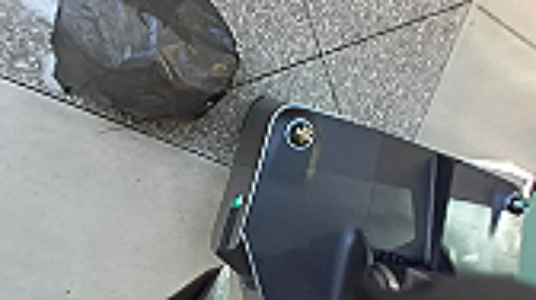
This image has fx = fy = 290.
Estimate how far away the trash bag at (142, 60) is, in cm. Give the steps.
Real size ~ 31.9 cm
Opposite edges: (59, 60), (237, 60)
Apparent size = 237 - 59 = 178 px
Distance = focal length * real size / apparent size = 290 * 31.9 / 178 = 52.0 cm
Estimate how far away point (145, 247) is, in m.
0.735
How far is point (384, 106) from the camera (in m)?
0.898
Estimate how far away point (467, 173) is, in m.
0.632
